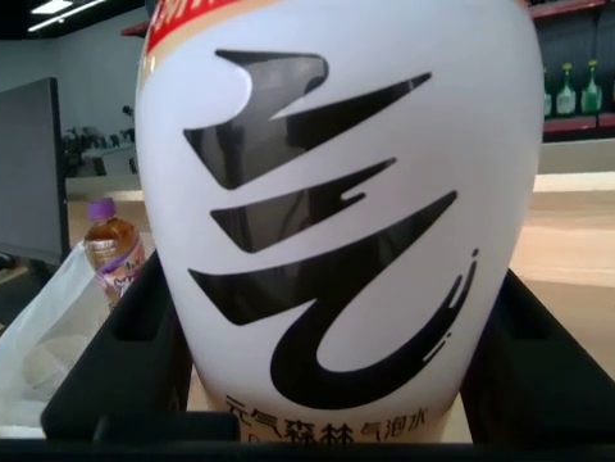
**Question:** Hey, which is nearer the camera, pixel (x=559, y=226) or pixel (x=352, y=302)?
**Answer:** Pixel (x=352, y=302).

**Question:** What's nearer the camera in this picture, pixel (x=431, y=367) or pixel (x=610, y=149)?
**Answer:** Pixel (x=431, y=367).

**Question:** I want to know how far pixel (x=28, y=179) is from the camera. Spell it out.
**Answer:** Six hundred seventy-four millimetres.

**Question:** In this image, which is closer: pixel (x=194, y=181) or pixel (x=590, y=193)?
**Answer:** Pixel (x=194, y=181).

